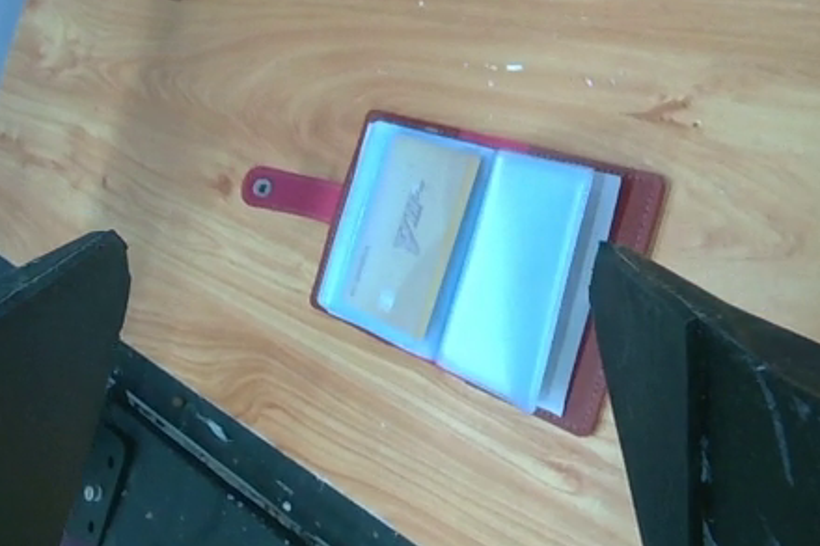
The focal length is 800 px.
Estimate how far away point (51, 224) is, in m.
0.593
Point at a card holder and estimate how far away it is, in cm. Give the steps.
Pixel: (513, 204)
Endpoints: (406, 350), (472, 132)
Size in pixels = √((472 - 406)² + (350 - 132)²) = 228 px
Physical size ≈ 10.2 cm
Depth = focal length · physical size / size in pixels = 800 · 10.2 / 228 = 35.8 cm
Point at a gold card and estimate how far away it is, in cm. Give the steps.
Pixel: (420, 200)
Endpoints: (381, 319), (436, 143)
Size in pixels = √((436 - 381)² + (319 - 143)²) = 184 px
Physical size ≈ 8.4 cm
Depth = focal length · physical size / size in pixels = 800 · 8.4 / 184 = 36.5 cm
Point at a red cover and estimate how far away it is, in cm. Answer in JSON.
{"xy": [276, 191], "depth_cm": 40.1}
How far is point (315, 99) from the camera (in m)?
0.438
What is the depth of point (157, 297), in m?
0.491
